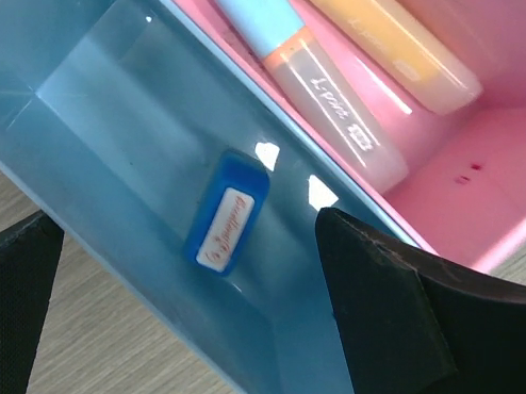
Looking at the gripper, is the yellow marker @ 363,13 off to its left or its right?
right
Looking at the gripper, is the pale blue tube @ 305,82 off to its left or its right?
right
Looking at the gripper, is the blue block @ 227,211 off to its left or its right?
right
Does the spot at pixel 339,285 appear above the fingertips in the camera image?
no
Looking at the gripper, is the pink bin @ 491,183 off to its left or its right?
right
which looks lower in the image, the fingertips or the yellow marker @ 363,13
the fingertips
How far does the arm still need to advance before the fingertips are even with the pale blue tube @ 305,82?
approximately 5.4 cm
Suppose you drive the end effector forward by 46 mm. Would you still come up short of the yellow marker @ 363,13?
yes
